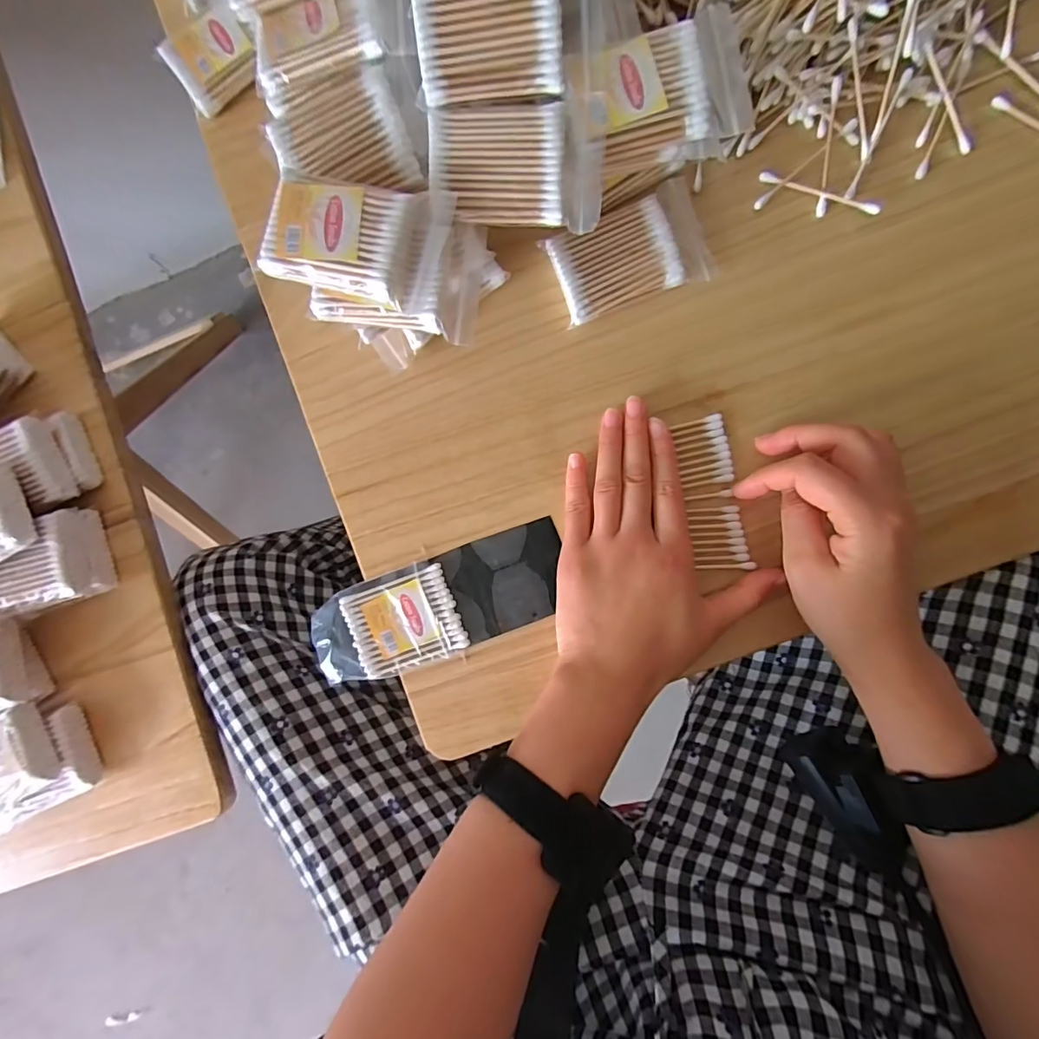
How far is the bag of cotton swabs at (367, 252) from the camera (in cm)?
25.2
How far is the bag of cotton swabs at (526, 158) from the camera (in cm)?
25.4
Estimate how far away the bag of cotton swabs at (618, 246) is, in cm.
30.0
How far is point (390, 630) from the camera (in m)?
0.311
